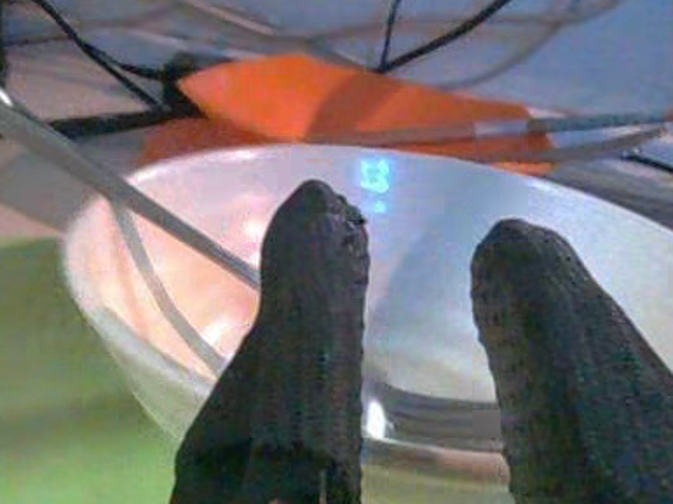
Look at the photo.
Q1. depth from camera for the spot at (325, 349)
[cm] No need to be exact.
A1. Close to 7 centimetres.

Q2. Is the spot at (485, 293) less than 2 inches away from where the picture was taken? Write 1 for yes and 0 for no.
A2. 0

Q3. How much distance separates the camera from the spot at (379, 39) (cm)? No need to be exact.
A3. The depth is 52 centimetres.

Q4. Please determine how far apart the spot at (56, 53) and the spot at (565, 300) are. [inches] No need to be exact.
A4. approx 22 inches

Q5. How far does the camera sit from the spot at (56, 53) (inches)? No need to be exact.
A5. The camera is 21 inches from the spot at (56, 53).

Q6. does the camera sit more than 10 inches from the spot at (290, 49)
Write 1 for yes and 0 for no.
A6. 1

